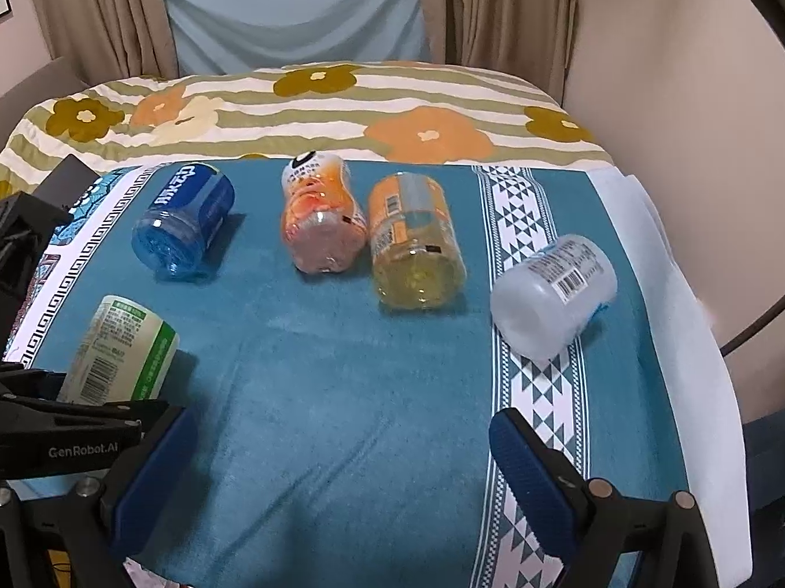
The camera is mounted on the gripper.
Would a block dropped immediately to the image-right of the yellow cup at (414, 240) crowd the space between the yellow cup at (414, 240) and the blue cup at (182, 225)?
No.
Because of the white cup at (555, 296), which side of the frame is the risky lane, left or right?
Right.
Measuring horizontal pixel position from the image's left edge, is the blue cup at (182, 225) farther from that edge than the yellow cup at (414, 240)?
No.
